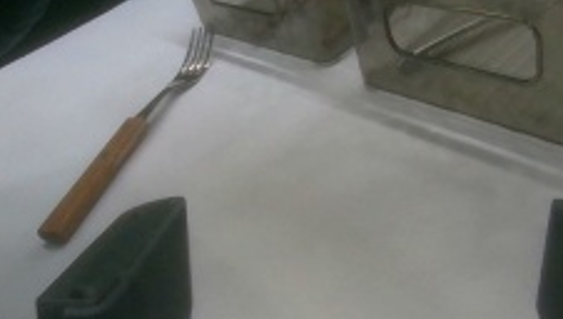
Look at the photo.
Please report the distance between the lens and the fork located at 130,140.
About 345 mm.
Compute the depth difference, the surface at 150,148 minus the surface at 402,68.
About 54 mm.
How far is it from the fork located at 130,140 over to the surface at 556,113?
About 242 mm.
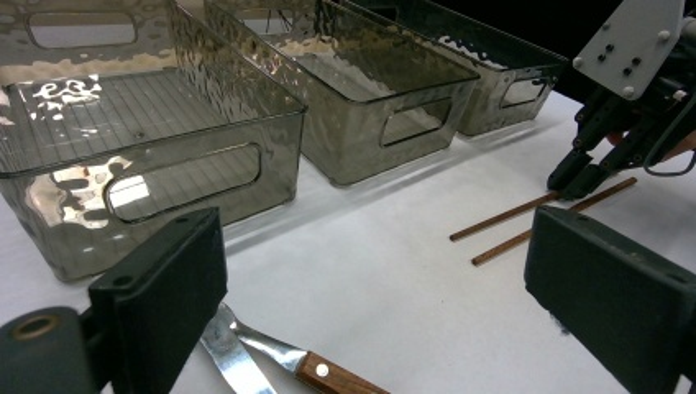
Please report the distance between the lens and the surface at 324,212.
About 265 mm.
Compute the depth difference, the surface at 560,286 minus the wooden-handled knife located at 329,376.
About -85 mm.
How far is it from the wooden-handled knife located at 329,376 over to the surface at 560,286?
About 120 mm.
